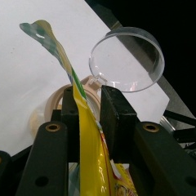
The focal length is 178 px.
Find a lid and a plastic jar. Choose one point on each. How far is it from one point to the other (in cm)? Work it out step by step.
Lid: at (127, 61), depth: about 20.7 cm
Plastic jar: at (50, 101), depth: about 20.4 cm
Gap across the image: about 10.1 cm
Depth gap = 20.7 - 20.4 = 0.3 cm
Straight-line distance = sqrt(gap across the image^2 + depth gap^2) = sqrt(10.1^2 + 0.3^2) = 10.1 cm
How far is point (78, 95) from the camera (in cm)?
10.0
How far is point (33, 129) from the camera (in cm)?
27.3
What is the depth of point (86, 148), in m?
0.078
